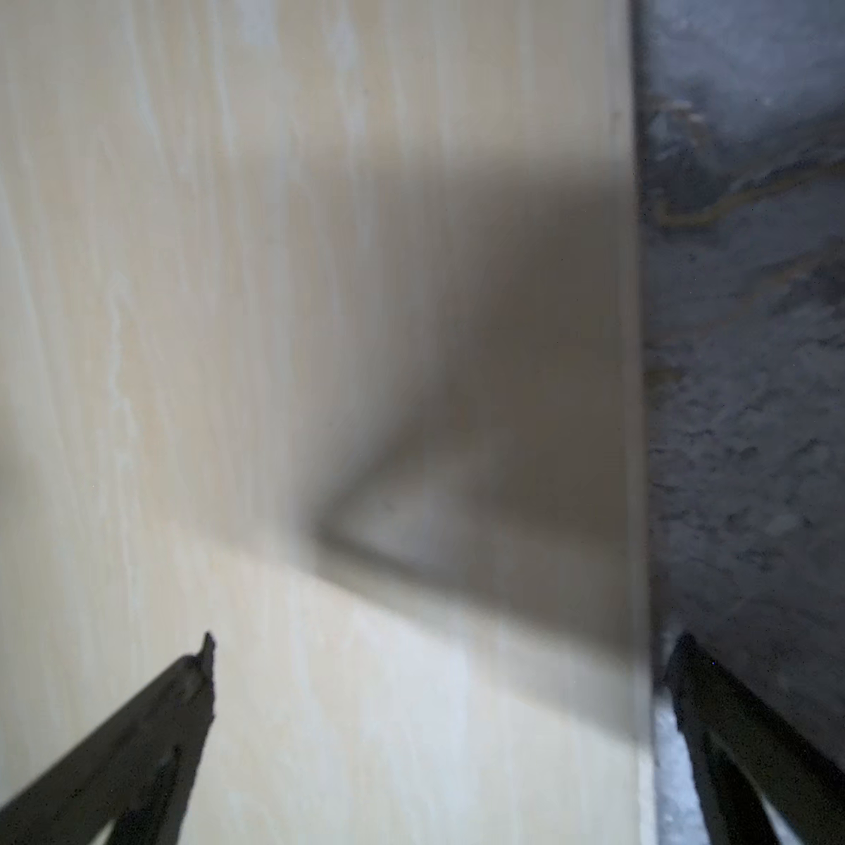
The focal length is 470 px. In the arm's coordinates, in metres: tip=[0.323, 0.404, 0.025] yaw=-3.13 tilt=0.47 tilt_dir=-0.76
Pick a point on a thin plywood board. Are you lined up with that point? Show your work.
Thin plywood board: at (226, 259)
Going straight down, the gripper lands at: (468, 651)
Error right in the picture ≈ -0.059 m
Error up in the picture ≈ 0.081 m
Picture right, in the arm's axes = (cos(yaw), sin(yaw)) = (cos(-3.13), sin(-3.13)) = (-1.000, -0.012)
Picture up, in the arm's axes = (-sin(yaw), cos(yaw)) = (0.012, -1.000)
Move = error right · picture right + error up · picture up = -0.059 · (-1.000, -0.012) + 0.081 · (0.012, -1.000) = (0.060, -0.080) m
Target = tip + move = (0.323, 0.404) + (0.060, -0.080) = (0.383, 0.324) m
Length of the move = √(0.060² + (-0.080)²) = 0.100 m
Lined up (within 0.02 m)? 0.100 ≥ 0.02, so no
